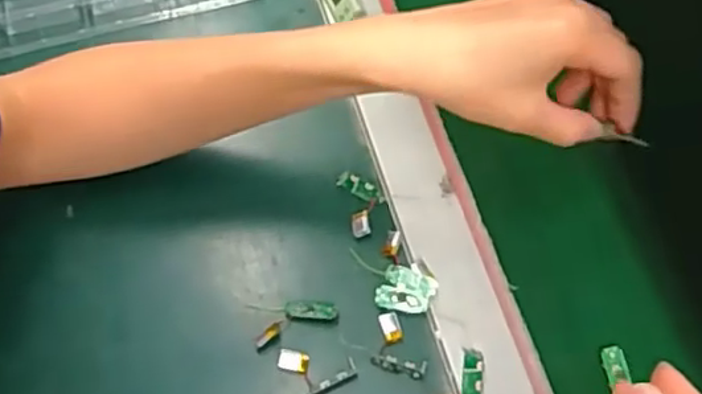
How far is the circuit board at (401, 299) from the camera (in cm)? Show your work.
Edges: (374, 295), (429, 306)
Physical size ≈ 3.1 cm
Size in pixels = √((429 − 374)² + (306 − 295)²) = 56 px
Focal length ≈ 760 px
Distance from the camera = focal length × physical size ÷ size in pixels = 760 × 3.1 ÷ 56 = 42.1 cm
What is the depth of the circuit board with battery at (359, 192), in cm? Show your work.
Edges: (346, 171), (368, 236)
Physical size ≈ 4.1 cm
Size in pixels = √((368 − 346)² + (236 − 171)²) = 69 px
Distance from the camera = focal length × physical size ÷ size in pixels = 760 × 4.1 ÷ 69 = 45.2 cm
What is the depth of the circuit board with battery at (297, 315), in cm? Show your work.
Edges: (255, 342), (338, 309)
Physical size ≈ 4.9 cm
Size in pixels = √((338 − 255)² + (342 − 309)²) = 89 px
Distance from the camera = focal length × physical size ÷ size in pixels = 760 × 4.9 ÷ 89 = 41.8 cm
